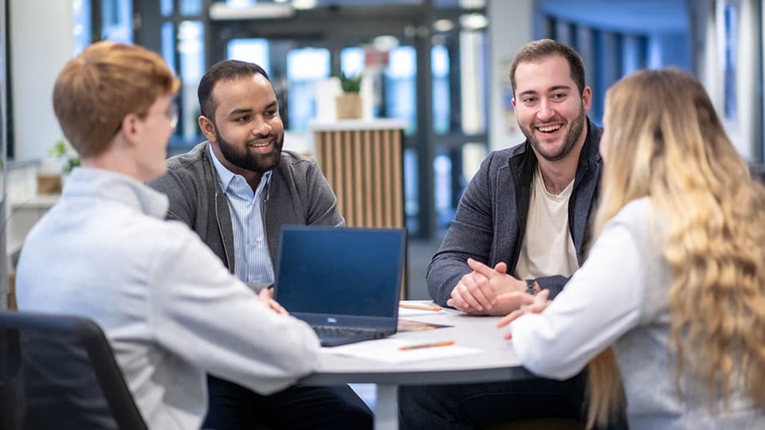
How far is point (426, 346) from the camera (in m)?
1.988
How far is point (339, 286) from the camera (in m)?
2.107
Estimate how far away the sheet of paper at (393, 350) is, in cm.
194.1
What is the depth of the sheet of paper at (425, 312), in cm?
247.7
